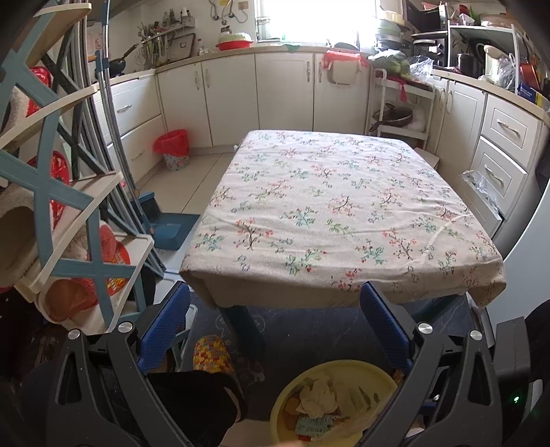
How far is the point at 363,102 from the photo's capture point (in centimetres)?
112.7

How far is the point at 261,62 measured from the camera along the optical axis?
1.041 m

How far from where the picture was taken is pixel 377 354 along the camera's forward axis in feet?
1.561

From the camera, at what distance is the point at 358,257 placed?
0.760ft

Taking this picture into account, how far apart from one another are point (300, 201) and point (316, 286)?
15.1 cm

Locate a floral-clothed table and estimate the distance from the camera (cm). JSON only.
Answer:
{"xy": [337, 213], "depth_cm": 29.7}

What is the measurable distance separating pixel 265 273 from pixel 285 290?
2.8 centimetres

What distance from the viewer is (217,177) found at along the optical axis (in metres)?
1.251

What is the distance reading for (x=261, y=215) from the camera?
0.970 ft

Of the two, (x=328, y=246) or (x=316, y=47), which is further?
(x=316, y=47)

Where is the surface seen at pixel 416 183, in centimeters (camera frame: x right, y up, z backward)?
(29.8, 8.4, -36.4)

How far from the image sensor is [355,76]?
37.74 inches

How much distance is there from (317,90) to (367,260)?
1278 mm

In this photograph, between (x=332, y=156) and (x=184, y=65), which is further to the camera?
(x=184, y=65)

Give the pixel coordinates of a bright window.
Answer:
(316, 19)

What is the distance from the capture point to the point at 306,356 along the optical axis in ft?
1.641

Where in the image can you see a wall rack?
(165, 34)

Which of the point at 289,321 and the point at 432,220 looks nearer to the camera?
the point at 432,220

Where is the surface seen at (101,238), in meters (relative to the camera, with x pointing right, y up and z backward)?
(-0.334, -0.028, -0.309)

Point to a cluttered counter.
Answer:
[456,77]

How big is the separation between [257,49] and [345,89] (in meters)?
0.609
